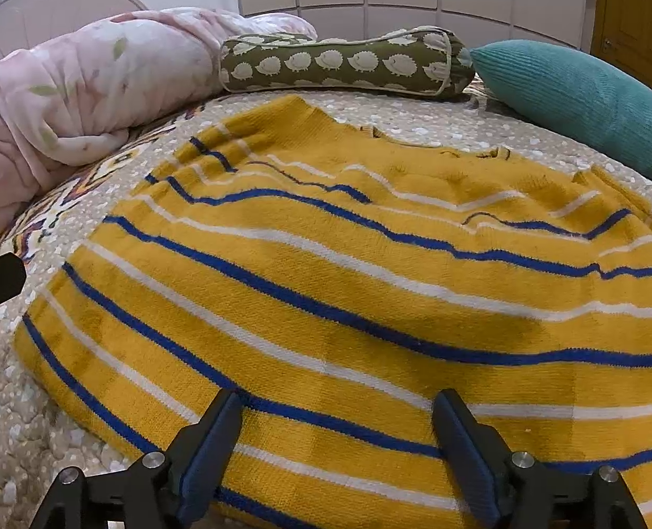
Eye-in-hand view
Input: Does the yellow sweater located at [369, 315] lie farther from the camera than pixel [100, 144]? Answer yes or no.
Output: no
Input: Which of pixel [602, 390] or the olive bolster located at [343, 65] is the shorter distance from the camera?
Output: pixel [602, 390]
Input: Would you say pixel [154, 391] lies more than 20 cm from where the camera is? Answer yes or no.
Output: no
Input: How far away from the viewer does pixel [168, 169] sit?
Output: 204 mm
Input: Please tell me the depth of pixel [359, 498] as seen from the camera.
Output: 73 mm
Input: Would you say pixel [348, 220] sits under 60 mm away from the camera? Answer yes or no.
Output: no
